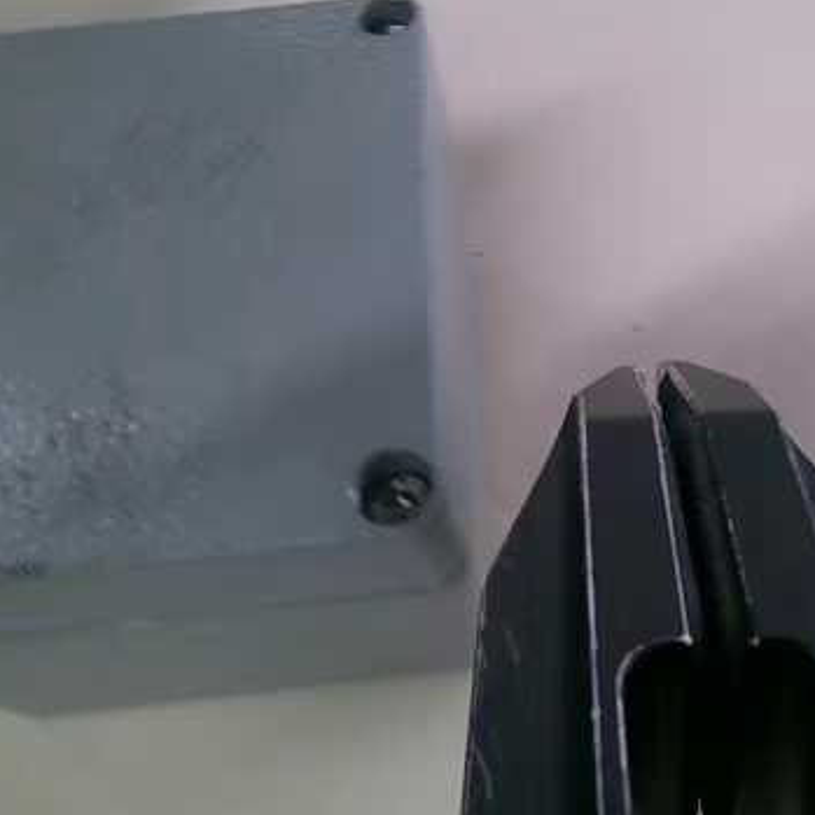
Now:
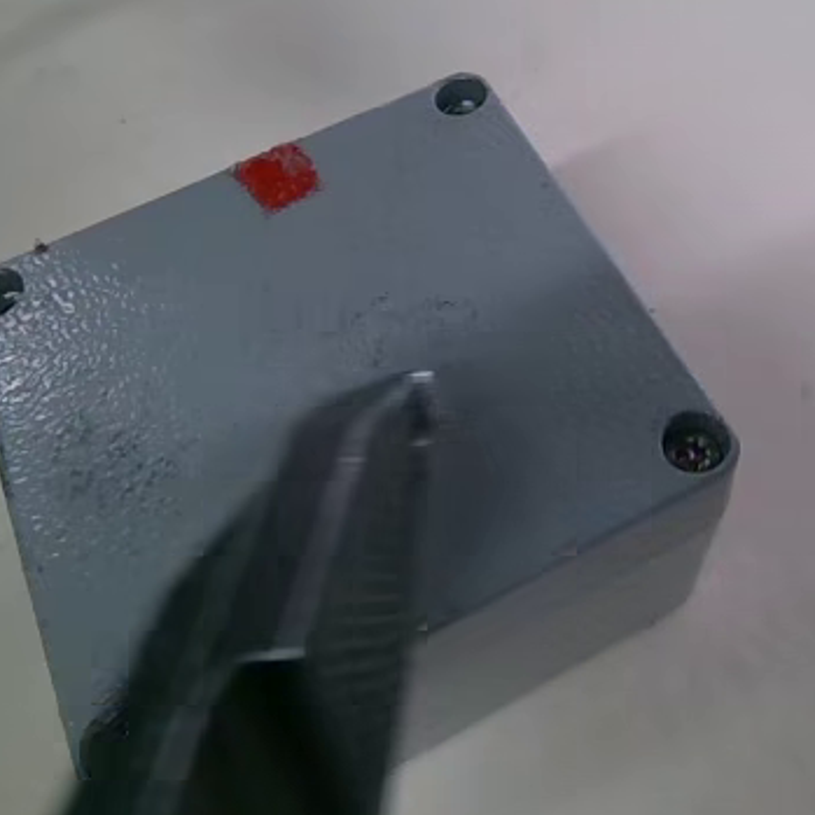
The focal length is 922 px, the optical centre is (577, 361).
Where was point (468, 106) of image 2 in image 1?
moved
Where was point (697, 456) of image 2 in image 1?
moved
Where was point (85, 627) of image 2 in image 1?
out of view
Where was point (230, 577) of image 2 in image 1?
on the gripper
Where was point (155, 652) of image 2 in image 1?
on the gripper
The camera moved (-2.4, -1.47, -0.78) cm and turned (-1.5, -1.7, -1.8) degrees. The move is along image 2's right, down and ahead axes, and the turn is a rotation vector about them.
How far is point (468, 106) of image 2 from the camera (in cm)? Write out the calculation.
Same point in image 1: it moved, so can't triangulate
Estimated depth ≈ 13.8 cm
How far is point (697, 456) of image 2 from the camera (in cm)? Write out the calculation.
Same point in image 1: it moved, so can't triangulate
Estimated depth ≈ 10.7 cm
